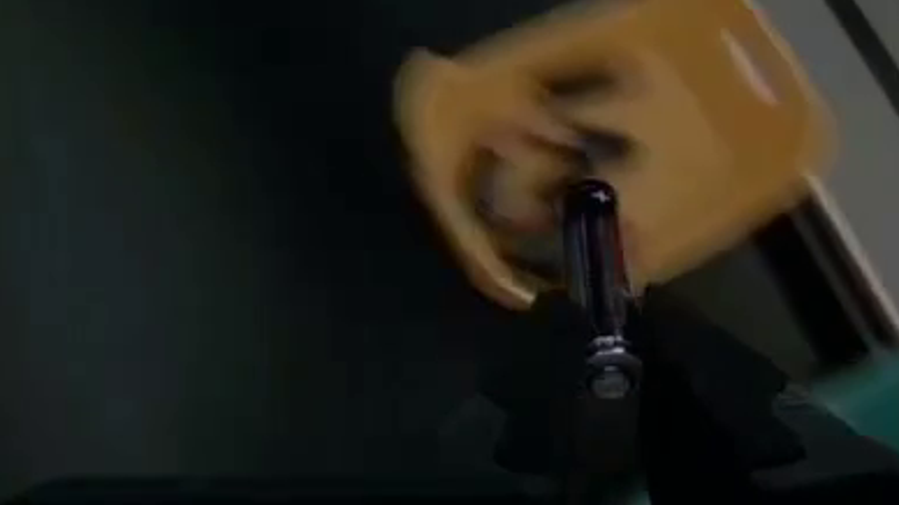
Q: Distance of the yellow tray at (714, 107) from the lens in cm? Return JSON.
A: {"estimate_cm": 34.0}
Q: In the photo, does the yellow tray at (714, 107) appear to the left of the hand? Return JSON.
A: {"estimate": false}
